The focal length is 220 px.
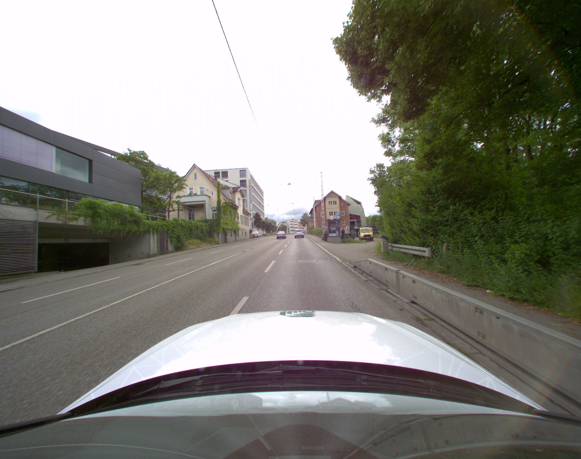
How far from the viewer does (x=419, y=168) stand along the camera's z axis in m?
6.40

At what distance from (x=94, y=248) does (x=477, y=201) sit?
1370 inches

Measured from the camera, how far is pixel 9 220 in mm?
9930

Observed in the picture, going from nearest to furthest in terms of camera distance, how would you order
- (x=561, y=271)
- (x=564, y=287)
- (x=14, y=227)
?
(x=564, y=287), (x=561, y=271), (x=14, y=227)

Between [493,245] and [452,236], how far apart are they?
1415 millimetres

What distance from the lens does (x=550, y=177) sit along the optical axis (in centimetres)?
533

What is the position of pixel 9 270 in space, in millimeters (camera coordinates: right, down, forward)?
(-12814, 1854, 9754)

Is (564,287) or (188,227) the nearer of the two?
(564,287)

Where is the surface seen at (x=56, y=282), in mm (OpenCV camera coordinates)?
(-9443, 2142, 8610)

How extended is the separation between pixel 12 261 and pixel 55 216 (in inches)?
114

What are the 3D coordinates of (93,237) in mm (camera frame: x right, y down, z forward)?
(-15184, 672, 16419)

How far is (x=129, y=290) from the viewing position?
19.9ft

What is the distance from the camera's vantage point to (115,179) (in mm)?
21944

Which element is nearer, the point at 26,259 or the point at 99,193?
the point at 26,259

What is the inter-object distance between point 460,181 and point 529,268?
12.9ft

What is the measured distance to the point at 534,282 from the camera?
3.96 meters

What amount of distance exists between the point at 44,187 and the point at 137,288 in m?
17.7

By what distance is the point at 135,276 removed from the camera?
8428 mm

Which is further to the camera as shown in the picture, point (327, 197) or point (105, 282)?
point (327, 197)

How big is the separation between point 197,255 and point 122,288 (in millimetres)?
10298

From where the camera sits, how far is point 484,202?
7091mm

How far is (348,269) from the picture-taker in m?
8.27

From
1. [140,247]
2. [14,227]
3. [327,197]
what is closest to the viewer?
[14,227]
